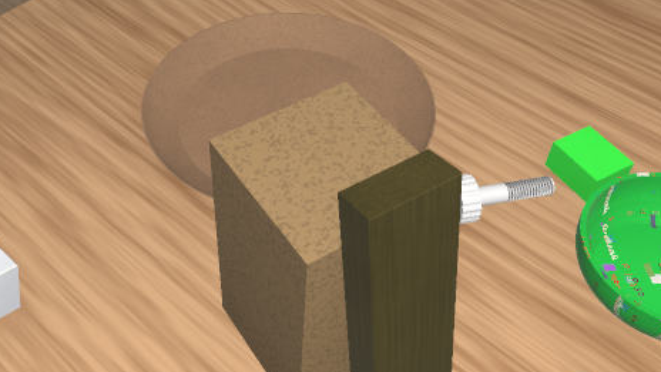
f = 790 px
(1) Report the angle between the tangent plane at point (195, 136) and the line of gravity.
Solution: 90 deg
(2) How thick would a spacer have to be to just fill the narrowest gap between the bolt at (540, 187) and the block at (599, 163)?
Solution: 20 mm
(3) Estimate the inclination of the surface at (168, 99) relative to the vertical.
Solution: 59 deg
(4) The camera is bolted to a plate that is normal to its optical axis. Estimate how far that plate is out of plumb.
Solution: 48 deg
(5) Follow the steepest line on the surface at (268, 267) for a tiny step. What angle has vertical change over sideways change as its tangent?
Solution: 90 deg
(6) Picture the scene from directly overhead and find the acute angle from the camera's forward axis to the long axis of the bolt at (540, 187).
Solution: 72 deg
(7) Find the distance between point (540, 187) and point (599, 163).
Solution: 42 mm
